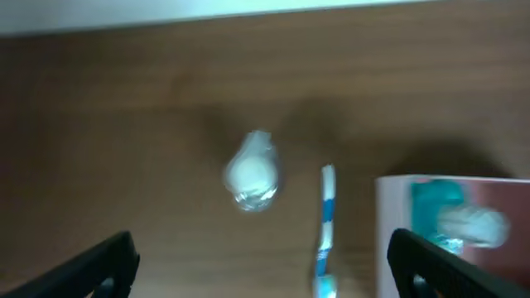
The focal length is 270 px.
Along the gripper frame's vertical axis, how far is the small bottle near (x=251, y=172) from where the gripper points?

down 7.2 centimetres

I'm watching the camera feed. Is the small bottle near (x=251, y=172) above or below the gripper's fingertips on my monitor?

above

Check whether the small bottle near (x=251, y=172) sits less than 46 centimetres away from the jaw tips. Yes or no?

yes

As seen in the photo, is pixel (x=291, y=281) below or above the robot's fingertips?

below

